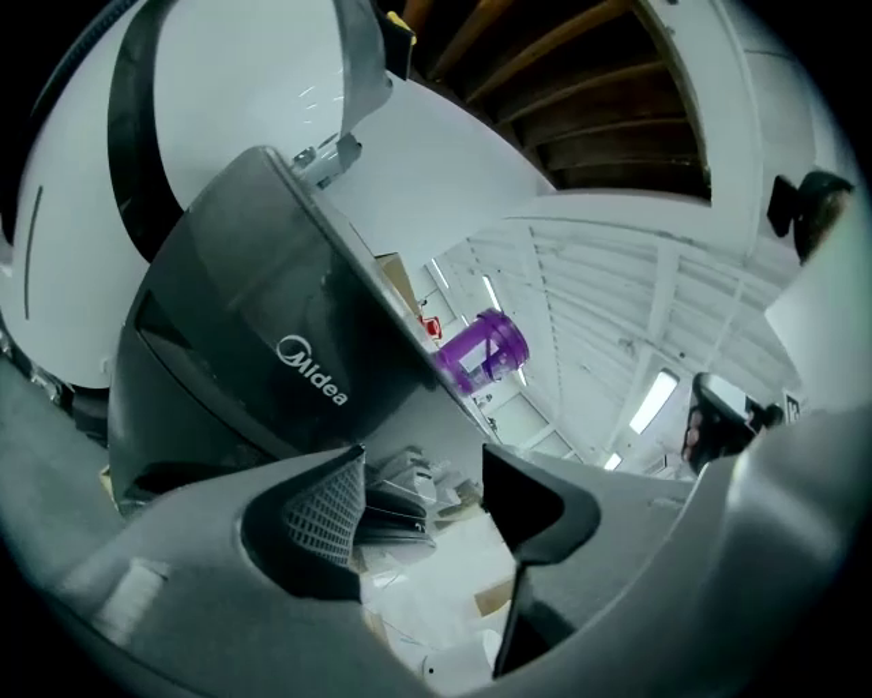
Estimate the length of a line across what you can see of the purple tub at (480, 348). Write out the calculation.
True span ≈ 14.3 cm
Opposite edges: (462, 328), (502, 377)
Span in pixels = sqrt((502 - 462)^2 + (377 - 328)^2) = 63 px
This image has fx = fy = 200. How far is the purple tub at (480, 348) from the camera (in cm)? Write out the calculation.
Depth = focal length * true span / span in pixels = 200 * 14.3 / 63 = 45.4 cm
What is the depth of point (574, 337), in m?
2.833
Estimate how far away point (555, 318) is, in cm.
303.2
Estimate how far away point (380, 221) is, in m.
1.271
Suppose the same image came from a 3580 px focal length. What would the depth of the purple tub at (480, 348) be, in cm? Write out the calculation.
Depth = focal length * true span / span in pixels = 3580 * 14.3 / 63 = 812.6 cm
